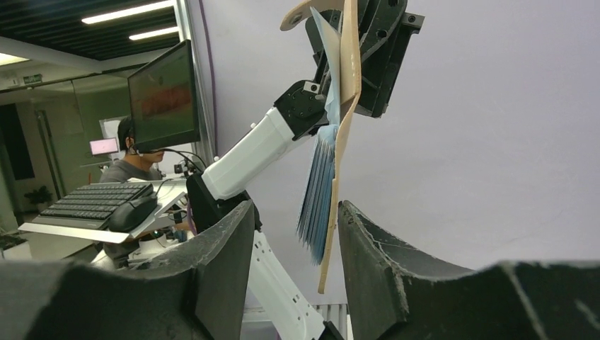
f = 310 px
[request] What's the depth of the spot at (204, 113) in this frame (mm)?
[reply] 756 millimetres
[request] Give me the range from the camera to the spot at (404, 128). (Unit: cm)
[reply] 70.8 centimetres
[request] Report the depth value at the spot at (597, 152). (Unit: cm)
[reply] 65.8 centimetres
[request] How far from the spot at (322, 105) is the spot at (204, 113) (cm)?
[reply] 46.7 centimetres
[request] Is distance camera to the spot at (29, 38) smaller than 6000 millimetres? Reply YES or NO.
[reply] YES
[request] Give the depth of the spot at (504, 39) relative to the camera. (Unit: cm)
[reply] 64.5 centimetres
